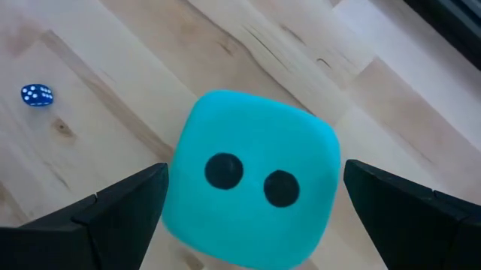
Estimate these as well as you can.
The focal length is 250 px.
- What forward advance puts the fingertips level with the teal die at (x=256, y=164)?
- 7 mm
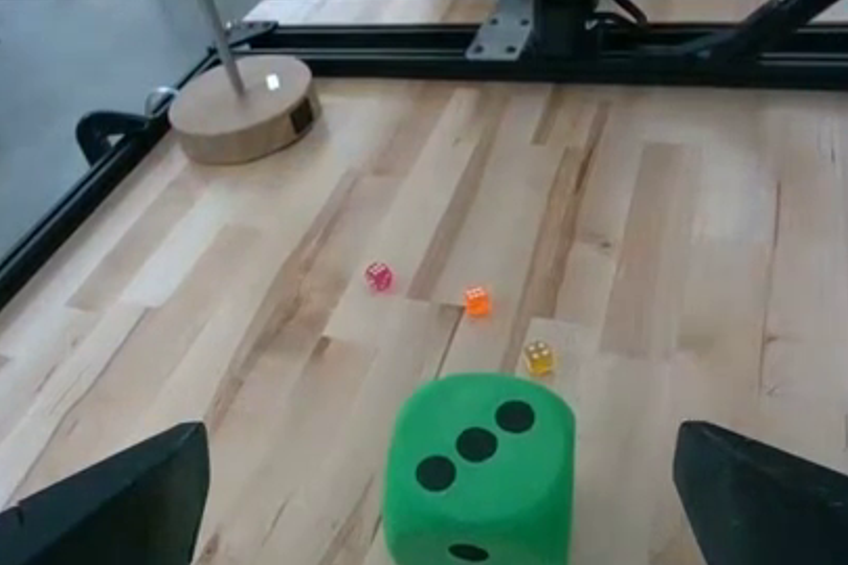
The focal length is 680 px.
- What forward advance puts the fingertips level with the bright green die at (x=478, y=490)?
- 137 mm
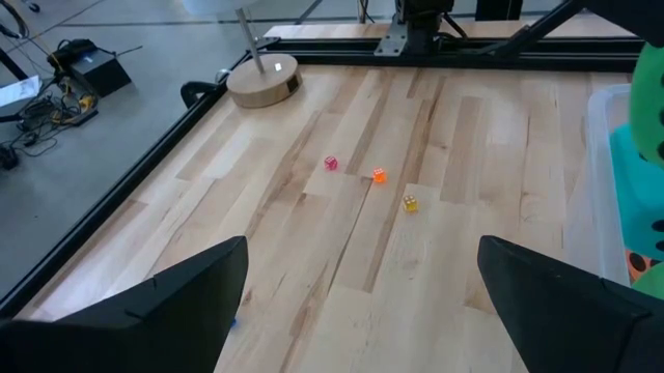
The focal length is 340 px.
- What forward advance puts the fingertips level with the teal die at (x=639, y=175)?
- 105 mm
